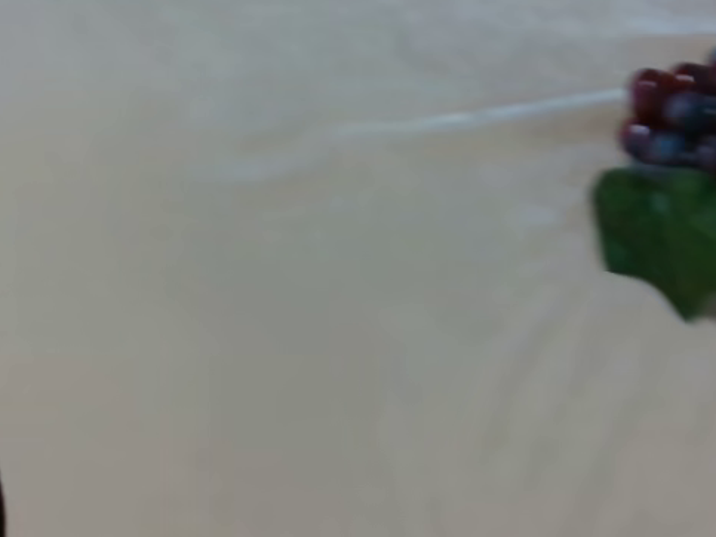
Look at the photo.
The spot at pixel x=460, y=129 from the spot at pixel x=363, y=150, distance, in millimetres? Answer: The distance is about 52 millimetres.
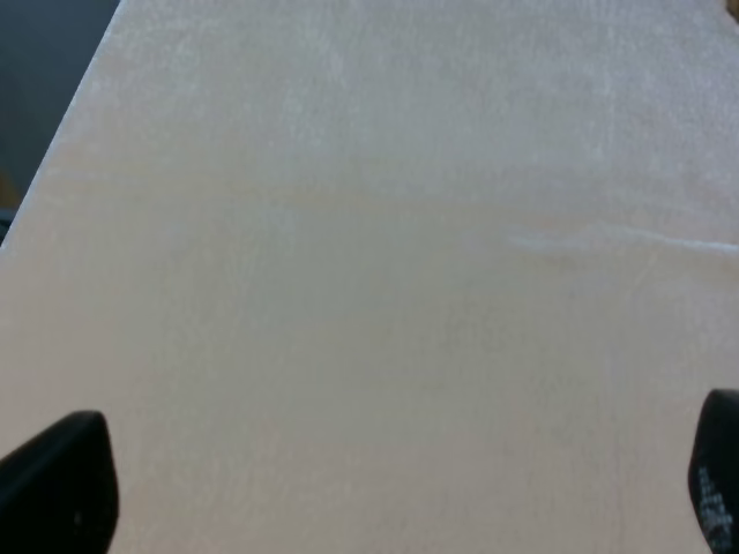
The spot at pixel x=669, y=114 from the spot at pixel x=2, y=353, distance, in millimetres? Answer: The distance is about 426 millimetres.
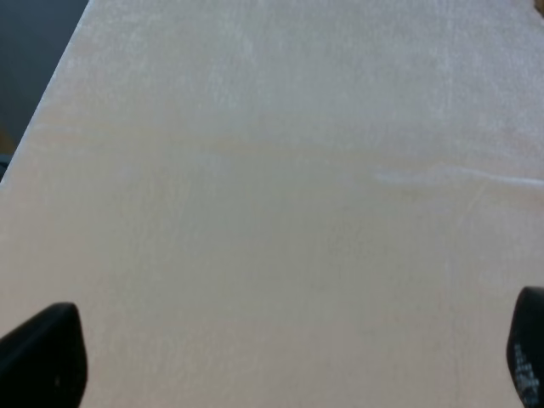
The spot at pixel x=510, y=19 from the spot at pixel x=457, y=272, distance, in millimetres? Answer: The distance is about 311 millimetres.
